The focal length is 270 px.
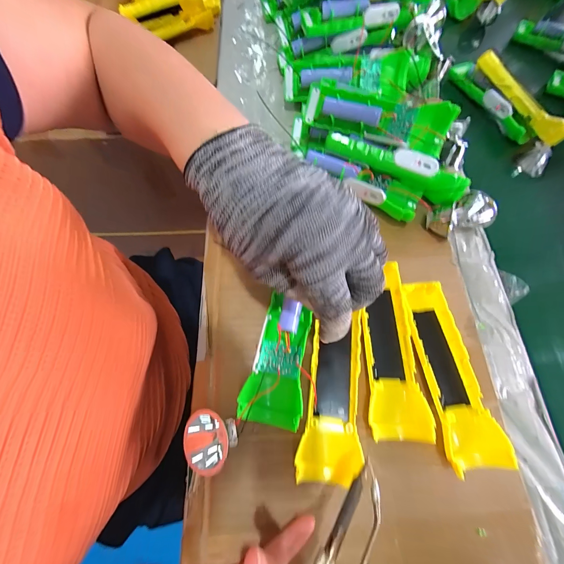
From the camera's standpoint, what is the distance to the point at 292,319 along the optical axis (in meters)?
0.237

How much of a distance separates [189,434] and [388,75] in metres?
0.459

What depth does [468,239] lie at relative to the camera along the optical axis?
31.8 centimetres

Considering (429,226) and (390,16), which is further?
(390,16)

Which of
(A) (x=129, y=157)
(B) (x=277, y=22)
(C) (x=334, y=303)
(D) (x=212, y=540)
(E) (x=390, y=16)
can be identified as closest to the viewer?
(C) (x=334, y=303)

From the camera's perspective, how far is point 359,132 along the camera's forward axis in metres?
0.309

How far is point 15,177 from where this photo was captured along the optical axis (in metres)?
0.155

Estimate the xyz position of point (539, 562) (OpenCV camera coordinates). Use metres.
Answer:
(0.204, 0.222, 0.212)

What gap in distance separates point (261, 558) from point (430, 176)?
1.157ft

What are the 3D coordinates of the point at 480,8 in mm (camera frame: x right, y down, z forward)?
(344, -475, 464)

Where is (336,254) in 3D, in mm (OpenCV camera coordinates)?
(29, -15, 143)

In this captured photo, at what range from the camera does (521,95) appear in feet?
1.237

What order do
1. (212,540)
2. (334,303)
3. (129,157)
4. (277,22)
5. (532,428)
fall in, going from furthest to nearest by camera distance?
(129,157)
(277,22)
(532,428)
(212,540)
(334,303)

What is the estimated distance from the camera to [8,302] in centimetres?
14.7

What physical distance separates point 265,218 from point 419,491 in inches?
9.95

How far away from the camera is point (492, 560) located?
209 millimetres

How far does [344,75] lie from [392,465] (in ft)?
1.396

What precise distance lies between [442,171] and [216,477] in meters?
0.368

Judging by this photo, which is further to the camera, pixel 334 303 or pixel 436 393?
pixel 436 393

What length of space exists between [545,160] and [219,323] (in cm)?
48.2

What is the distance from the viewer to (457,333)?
253 millimetres

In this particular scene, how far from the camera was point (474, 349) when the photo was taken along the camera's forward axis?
0.267 m

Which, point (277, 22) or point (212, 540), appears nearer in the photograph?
point (212, 540)
